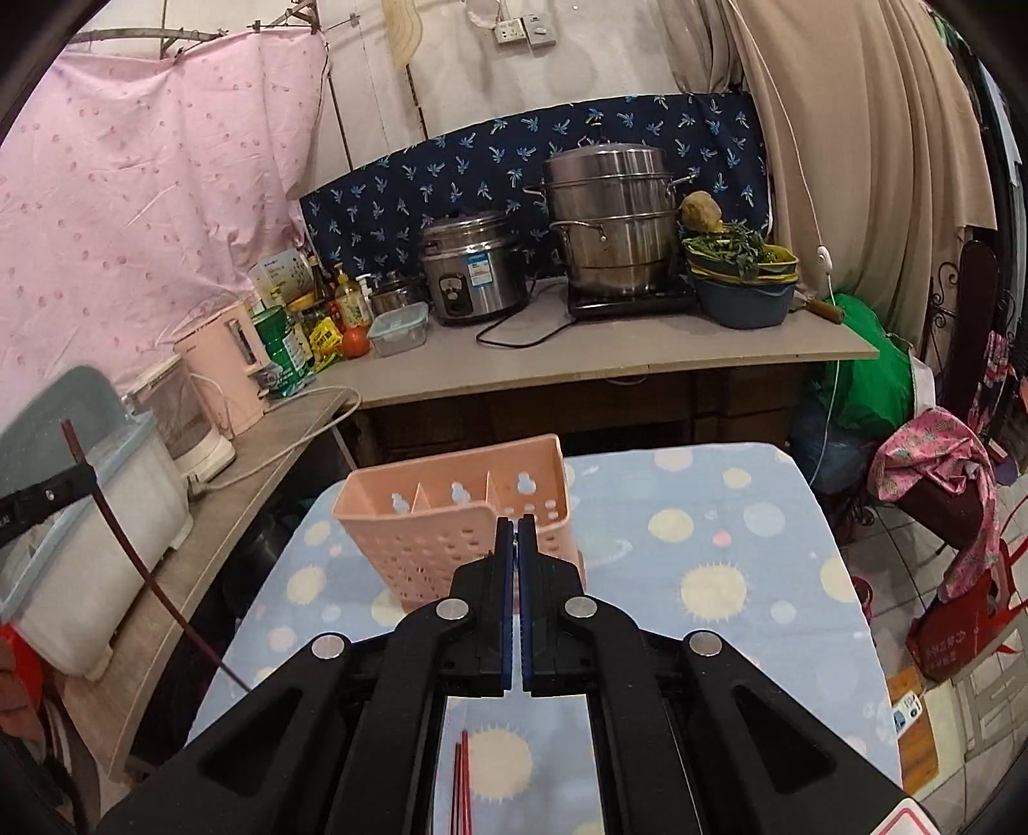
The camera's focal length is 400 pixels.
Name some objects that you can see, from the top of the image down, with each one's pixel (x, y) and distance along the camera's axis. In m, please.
1. stainless steel steamer pot: [613, 207]; 0.670 m
2. silver rice cooker: [473, 265]; 0.856 m
3. blue plastic basin: [737, 306]; 0.639 m
4. clear plastic container: [402, 329]; 0.863 m
5. red tomato: [355, 343]; 0.939 m
6. pink plastic utensil holder: [417, 521]; 0.276 m

